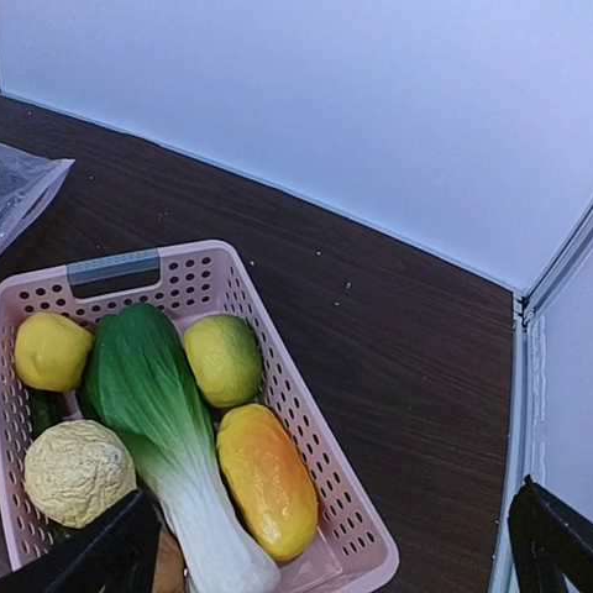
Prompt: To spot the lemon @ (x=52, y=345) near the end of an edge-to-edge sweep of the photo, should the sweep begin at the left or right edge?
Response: right

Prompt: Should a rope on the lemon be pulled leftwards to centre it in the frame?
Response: no

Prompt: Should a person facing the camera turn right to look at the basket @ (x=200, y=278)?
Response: yes

